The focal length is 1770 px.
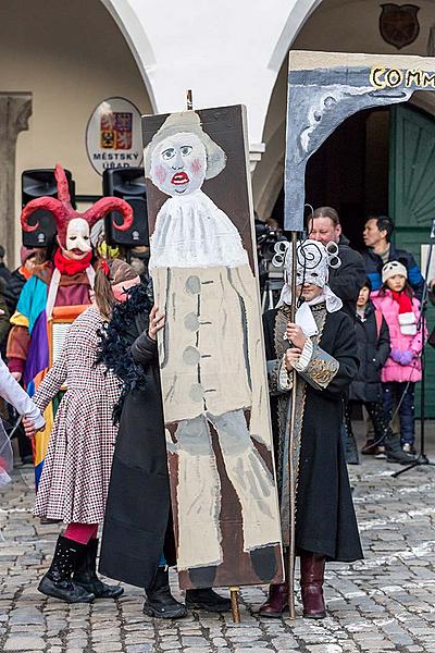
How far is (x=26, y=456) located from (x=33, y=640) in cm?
639

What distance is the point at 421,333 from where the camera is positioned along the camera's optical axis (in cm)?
1383

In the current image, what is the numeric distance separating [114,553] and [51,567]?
0.74 metres

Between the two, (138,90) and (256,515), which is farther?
(138,90)

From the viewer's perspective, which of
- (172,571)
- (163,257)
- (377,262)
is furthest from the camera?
(377,262)

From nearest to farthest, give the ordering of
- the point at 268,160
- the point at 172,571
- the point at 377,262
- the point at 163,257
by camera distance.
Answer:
the point at 163,257, the point at 172,571, the point at 377,262, the point at 268,160

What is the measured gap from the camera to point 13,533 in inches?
401

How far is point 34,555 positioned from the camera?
9.47 meters

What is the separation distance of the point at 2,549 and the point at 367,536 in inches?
81.3

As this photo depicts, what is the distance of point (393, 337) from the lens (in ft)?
45.3

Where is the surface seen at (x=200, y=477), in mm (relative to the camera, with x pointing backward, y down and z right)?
(-7344, 626, -70)

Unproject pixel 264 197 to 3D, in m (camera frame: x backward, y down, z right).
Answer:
(-16.59, -1.21, 0.44)

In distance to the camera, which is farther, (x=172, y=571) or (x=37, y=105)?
(x=37, y=105)

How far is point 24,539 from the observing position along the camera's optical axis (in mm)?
10009

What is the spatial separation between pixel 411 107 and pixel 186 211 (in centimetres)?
990

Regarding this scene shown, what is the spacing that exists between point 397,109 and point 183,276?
9.85 m

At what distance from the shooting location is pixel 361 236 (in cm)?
2059

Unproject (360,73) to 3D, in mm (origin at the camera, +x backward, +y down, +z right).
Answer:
(-7581, -1084, 613)

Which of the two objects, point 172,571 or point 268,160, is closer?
point 172,571

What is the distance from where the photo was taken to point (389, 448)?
13690 millimetres

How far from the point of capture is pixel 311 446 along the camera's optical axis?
7531 mm

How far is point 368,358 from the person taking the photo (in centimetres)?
1342

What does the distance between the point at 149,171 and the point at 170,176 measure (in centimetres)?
11
